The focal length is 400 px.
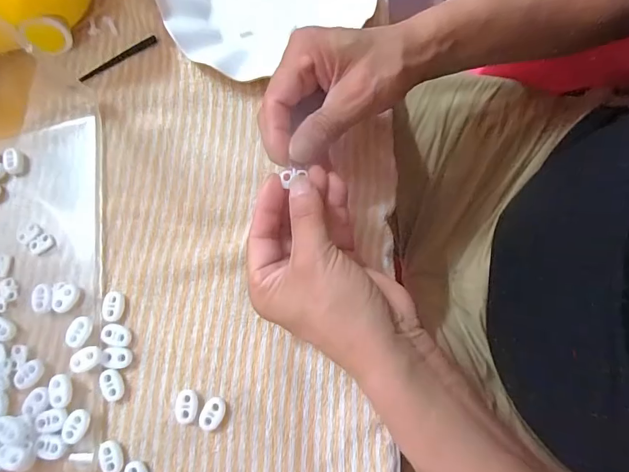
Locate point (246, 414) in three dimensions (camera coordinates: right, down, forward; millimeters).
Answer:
(-49, 128, 280)

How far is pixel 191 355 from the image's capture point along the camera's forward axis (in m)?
0.29

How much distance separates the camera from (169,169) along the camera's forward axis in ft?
1.06

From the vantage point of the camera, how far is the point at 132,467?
266mm

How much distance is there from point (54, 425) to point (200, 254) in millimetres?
154

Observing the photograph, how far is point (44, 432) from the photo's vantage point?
262 mm

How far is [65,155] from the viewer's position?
1.058 ft

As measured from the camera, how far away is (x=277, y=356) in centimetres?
29.3

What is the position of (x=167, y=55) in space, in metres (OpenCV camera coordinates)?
(-0.132, -0.162, 0.350)

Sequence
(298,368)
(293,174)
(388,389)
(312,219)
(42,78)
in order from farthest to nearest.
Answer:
(42,78) → (298,368) → (293,174) → (312,219) → (388,389)

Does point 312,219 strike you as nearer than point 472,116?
Yes

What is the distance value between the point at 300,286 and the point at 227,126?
0.587ft

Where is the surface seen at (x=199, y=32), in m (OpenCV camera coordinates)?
(-0.100, -0.178, 0.342)

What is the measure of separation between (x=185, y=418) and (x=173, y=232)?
139 millimetres

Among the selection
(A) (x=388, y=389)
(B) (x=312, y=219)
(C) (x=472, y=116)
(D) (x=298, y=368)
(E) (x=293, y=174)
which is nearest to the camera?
(A) (x=388, y=389)

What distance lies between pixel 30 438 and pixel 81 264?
0.12 metres

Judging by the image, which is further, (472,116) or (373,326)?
(472,116)

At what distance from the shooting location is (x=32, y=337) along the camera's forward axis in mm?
285

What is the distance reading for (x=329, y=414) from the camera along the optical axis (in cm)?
28.2

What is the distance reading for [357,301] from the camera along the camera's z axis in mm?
215

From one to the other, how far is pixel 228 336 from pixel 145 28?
0.28m

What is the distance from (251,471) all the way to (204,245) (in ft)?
0.54

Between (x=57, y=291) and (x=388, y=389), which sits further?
(x=57, y=291)
